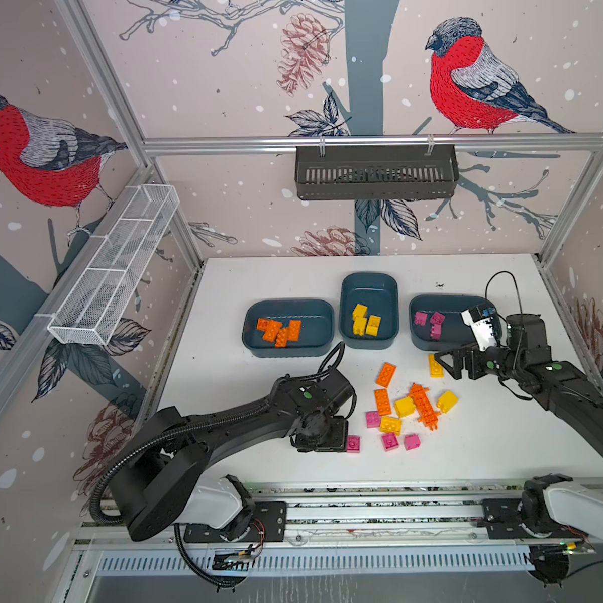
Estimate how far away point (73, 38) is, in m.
0.76
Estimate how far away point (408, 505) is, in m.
0.78
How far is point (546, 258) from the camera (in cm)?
126.6
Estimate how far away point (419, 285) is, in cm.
118.2
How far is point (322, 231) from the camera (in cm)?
122.1
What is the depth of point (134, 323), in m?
0.96
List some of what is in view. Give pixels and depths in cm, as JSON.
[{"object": "pink lego", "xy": [437, 318], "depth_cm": 106.5}, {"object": "yellow lego upright", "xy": [374, 322], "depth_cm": 105.4}, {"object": "yellow square lego", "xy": [446, 401], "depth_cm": 89.7}, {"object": "yellow lego", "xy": [388, 425], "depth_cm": 87.2}, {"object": "white wire mesh shelf", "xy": [113, 259], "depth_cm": 81.2}, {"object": "orange fence lego piece", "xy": [428, 415], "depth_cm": 88.1}]
